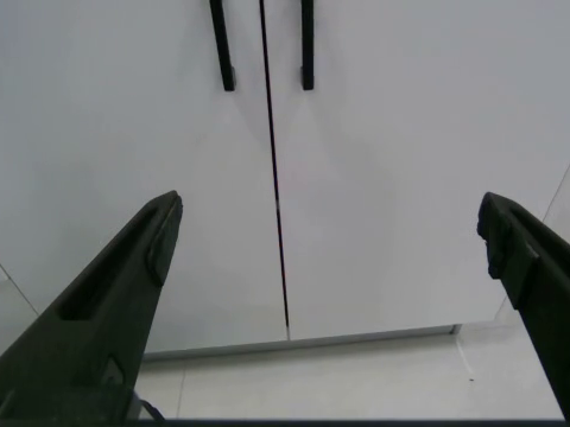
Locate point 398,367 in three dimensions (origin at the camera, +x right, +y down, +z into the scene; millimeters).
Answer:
(209, 285, 696)

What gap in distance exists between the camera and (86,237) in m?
0.526

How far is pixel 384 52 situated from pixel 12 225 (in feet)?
1.649

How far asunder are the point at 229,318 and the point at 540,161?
20.22 inches

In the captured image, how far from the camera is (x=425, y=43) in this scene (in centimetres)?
37.2

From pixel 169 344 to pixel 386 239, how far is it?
1.413ft

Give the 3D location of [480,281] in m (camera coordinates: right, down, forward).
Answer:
(0.318, 0.112, 0.608)

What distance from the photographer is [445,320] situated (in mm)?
673

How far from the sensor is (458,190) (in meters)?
0.490

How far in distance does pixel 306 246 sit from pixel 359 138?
18.0cm

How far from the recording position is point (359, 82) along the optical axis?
396mm

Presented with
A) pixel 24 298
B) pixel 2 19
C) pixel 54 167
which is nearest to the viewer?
pixel 2 19

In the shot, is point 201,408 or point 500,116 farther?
point 201,408

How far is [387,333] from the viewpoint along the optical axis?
2.373 feet

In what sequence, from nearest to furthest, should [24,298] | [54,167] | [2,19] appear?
[2,19] → [54,167] → [24,298]

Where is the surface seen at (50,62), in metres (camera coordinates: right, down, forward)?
(-0.225, -0.146, 0.378)

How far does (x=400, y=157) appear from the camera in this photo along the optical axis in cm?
45.5

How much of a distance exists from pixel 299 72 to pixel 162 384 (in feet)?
1.975

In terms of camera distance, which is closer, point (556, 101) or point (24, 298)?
point (556, 101)

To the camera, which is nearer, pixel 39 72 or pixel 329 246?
pixel 39 72

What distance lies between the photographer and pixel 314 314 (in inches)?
25.59

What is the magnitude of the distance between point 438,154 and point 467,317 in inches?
14.35

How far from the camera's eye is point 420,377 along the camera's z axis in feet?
2.240
